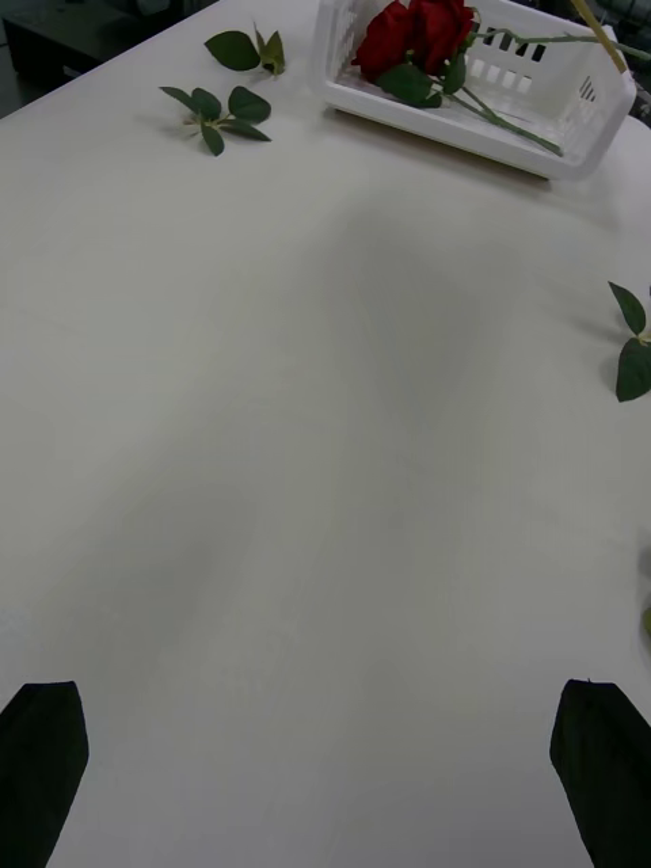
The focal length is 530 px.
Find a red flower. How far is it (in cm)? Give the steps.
Location: (387, 41)
Edge pixels: (367, 77), (405, 8)
Span in pixels = sqrt((405 - 367)**2 + (77 - 8)**2) = 79 px
Actual span ~ 10.0 cm
Depth = focal length * actual span / span in pixels = 530 * 10.0 / 79 = 67.1 cm
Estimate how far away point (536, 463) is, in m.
0.39
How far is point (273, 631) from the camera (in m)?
0.28
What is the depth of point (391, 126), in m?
0.68
